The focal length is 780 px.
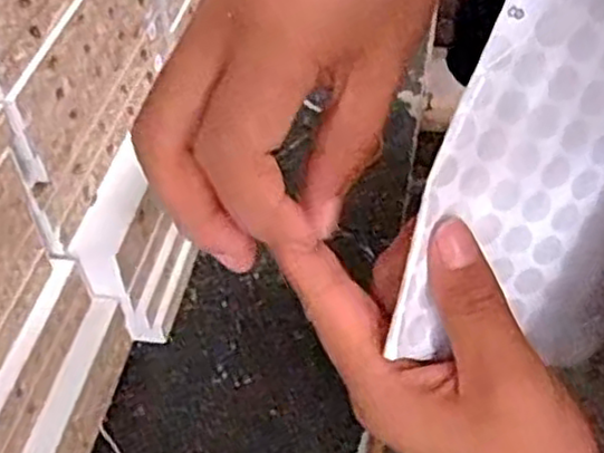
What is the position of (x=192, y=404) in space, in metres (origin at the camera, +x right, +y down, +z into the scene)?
(-0.055, 0.092, 0.407)

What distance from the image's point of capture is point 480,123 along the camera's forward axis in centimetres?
22.0

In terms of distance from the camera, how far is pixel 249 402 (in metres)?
0.405

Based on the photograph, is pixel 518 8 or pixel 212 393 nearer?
pixel 518 8

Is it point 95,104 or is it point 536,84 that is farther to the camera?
point 95,104

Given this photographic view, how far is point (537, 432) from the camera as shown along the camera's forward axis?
0.697 ft

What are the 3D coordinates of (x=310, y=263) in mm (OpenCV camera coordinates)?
(3, 11, 231)

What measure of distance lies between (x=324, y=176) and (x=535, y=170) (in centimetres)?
6.3

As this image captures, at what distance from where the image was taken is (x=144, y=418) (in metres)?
0.405

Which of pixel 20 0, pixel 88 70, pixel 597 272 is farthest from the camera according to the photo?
pixel 88 70

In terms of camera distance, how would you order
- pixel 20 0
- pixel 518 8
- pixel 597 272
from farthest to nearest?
pixel 20 0
pixel 597 272
pixel 518 8

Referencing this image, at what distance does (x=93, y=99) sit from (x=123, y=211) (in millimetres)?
55

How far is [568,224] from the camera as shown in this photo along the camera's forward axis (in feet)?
0.772

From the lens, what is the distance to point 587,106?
21.9 centimetres

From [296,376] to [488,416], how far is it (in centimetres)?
20.4

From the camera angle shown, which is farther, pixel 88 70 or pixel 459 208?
pixel 88 70

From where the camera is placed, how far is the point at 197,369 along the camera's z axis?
0.421 metres

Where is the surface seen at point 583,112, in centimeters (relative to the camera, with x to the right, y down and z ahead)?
(8.2, -3.3, 21.9)

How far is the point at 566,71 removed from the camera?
21.5 cm

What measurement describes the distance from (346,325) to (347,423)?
17.7 centimetres

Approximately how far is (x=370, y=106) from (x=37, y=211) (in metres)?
0.184

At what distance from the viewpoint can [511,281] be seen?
0.243m

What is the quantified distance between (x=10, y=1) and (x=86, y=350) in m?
0.160
